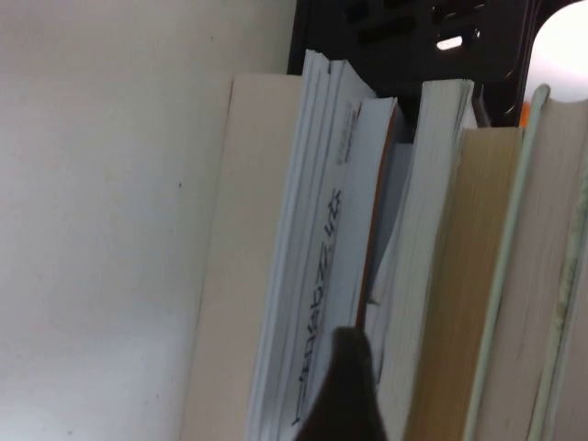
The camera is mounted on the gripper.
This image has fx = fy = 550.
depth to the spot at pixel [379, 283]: 9.4 inches
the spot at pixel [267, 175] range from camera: 8.8 inches
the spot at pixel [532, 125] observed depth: 8.0 inches
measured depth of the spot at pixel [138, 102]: 7.3 inches
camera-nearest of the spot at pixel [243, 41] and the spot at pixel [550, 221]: the spot at pixel [550, 221]
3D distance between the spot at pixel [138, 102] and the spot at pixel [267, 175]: 2.4 inches
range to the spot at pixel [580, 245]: 7.5 inches
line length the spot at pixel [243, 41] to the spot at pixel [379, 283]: 4.7 inches
